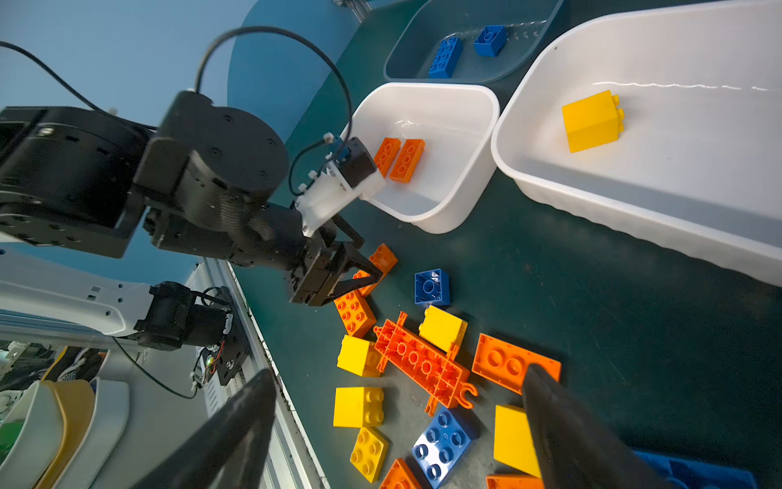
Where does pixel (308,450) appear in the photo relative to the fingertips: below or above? Below.
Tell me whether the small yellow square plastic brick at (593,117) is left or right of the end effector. Right.
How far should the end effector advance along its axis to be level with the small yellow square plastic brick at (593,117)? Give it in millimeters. 203 millimeters.
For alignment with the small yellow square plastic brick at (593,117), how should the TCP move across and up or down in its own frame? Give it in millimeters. 188 millimeters to the right / 56 millimeters up.
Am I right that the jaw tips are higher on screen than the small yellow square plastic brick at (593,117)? No.
